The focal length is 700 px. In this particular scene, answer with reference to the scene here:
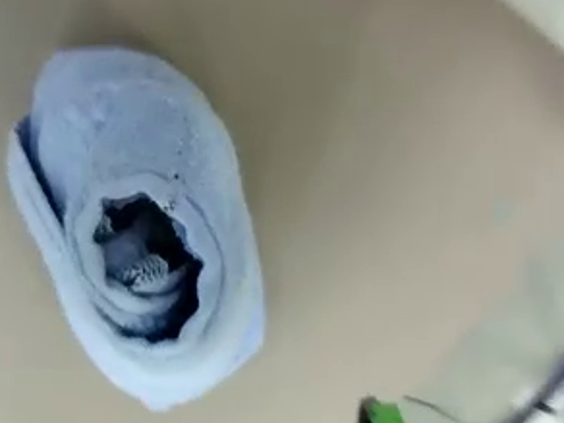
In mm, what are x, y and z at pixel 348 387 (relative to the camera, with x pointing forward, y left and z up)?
(409, -41, -104)

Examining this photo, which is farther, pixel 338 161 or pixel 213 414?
pixel 213 414

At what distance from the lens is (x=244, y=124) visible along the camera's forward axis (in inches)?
12.45

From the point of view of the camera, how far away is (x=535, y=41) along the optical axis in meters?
0.312

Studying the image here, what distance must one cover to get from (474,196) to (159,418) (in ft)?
0.733

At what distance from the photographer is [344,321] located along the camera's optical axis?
0.382 metres

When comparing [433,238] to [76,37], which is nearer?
[76,37]

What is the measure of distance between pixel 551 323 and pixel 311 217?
145.8 centimetres

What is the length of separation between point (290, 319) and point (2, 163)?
0.564 ft

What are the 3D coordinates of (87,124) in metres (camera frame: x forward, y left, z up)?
(0.182, 0.052, 0.024)

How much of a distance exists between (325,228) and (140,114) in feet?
0.624

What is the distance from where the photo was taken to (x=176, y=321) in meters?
0.142

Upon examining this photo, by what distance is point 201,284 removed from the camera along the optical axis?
137mm

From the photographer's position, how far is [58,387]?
1.262 feet

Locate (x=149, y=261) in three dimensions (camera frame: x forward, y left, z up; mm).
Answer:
(131, 25, -10)

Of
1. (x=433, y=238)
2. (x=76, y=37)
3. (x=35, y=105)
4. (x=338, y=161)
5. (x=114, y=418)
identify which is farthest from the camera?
(x=114, y=418)

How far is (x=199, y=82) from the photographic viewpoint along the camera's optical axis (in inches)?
11.96

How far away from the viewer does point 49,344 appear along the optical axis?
367 millimetres

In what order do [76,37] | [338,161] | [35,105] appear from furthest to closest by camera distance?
[338,161] → [76,37] → [35,105]

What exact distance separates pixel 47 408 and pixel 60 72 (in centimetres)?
23.0

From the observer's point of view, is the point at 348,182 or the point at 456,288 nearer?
the point at 348,182

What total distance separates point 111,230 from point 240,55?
0.185 m

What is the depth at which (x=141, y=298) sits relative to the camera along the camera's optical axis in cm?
13.4
